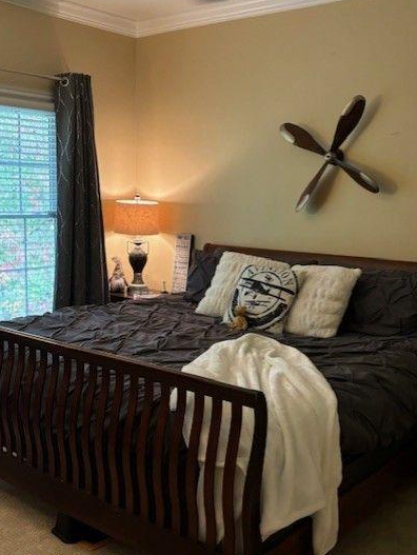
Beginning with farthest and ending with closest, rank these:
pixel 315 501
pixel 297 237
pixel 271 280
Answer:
1. pixel 297 237
2. pixel 271 280
3. pixel 315 501

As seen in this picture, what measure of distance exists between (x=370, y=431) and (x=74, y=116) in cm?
294

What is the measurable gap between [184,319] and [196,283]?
1.95 ft

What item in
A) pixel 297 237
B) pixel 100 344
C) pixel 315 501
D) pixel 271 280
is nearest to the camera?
pixel 315 501

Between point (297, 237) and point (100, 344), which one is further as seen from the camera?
point (297, 237)

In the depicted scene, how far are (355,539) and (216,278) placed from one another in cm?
174

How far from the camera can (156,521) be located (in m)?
1.98

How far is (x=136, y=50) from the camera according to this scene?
479 cm

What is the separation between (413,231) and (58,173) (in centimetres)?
235

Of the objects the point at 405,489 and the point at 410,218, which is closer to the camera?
the point at 405,489

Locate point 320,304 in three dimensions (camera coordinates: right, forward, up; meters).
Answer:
(0.59, 3.26, -0.14)

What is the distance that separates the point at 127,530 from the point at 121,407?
423 millimetres

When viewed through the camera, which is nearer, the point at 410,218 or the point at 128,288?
the point at 410,218

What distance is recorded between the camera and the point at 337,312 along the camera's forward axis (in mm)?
3249

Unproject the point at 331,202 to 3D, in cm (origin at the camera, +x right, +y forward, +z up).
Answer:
(76, 388, 46)

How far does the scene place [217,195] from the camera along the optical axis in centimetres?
446

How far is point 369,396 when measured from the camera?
234 cm

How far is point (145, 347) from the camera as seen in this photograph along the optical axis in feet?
9.00

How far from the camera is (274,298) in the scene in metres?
3.30

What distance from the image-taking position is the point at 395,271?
11.3ft

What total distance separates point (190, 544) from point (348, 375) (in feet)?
3.10

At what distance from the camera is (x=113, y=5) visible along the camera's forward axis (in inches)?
166

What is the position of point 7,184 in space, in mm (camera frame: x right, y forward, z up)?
(-1324, 4057, 611)
